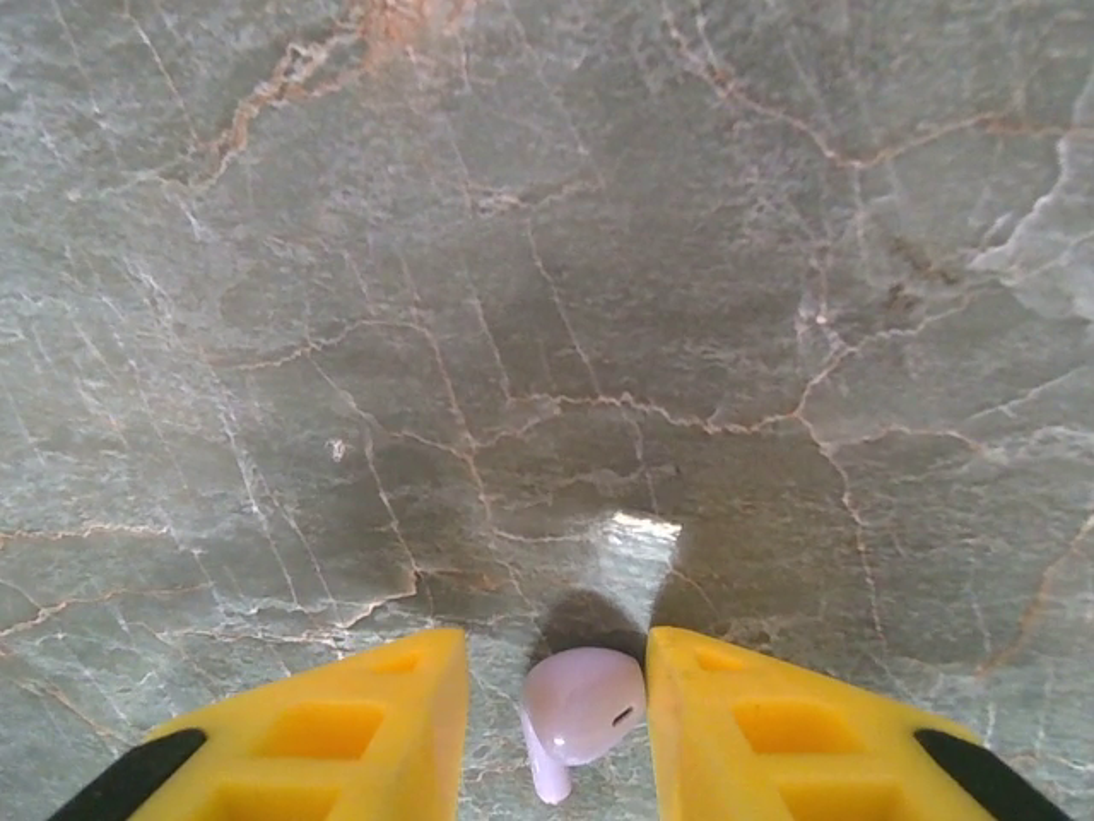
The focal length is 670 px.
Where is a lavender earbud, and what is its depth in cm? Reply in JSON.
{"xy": [583, 700], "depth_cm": 8.7}
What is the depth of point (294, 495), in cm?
9.6
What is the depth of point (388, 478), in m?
0.091
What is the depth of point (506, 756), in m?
0.110
